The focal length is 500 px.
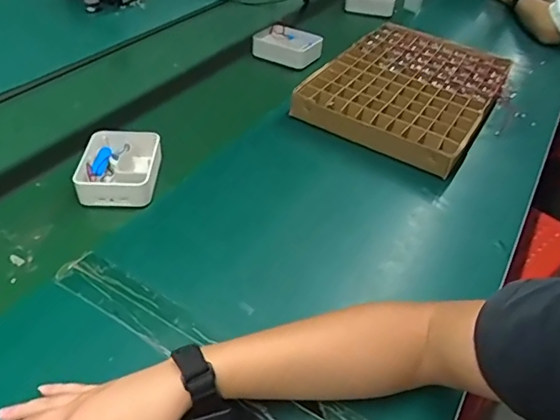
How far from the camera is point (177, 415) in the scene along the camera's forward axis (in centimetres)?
40.5

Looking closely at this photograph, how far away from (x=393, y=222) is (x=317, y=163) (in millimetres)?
158

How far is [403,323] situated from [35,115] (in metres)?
0.681

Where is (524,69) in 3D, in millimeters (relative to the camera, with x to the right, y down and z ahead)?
(505, -290, 1033)

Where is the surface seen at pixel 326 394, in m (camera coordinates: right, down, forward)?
(0.043, 0.170, 0.460)

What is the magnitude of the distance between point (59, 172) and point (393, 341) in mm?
530

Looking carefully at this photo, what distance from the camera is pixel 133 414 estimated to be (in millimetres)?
398

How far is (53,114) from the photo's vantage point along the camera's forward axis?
2.766 ft

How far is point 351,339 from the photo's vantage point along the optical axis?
1.475 ft

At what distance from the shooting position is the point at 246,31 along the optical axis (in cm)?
118.9

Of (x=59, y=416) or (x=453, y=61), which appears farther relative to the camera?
(x=453, y=61)

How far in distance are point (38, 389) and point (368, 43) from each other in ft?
2.736

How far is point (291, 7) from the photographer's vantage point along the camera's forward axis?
1320 mm

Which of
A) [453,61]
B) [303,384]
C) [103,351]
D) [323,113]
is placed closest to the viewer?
[303,384]

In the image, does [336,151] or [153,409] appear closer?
[153,409]

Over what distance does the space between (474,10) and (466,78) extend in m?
0.676

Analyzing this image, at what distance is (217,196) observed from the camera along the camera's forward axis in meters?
0.706

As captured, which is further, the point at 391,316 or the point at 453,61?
the point at 453,61

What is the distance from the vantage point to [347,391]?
1.506ft

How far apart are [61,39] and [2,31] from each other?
12.7cm

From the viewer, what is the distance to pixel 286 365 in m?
0.442

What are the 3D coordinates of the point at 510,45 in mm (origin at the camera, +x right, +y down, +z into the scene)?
(601, -430, 1305)

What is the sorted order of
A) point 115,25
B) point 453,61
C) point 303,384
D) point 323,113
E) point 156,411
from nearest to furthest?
point 156,411, point 303,384, point 323,113, point 453,61, point 115,25
